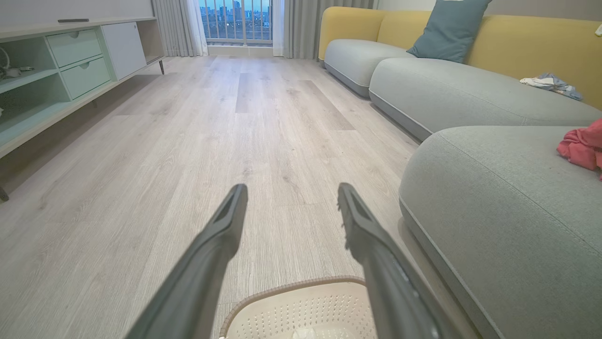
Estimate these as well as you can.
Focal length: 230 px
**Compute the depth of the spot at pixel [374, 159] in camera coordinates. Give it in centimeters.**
~110.5 centimeters.

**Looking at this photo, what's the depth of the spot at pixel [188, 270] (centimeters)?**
~6.6 centimeters.

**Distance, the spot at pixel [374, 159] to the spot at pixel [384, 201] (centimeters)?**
~29.7 centimeters.

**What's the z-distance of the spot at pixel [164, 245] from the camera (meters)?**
~0.650 meters.

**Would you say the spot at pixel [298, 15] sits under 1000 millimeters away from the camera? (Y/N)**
N.

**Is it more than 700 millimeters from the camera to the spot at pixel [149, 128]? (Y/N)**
Y.

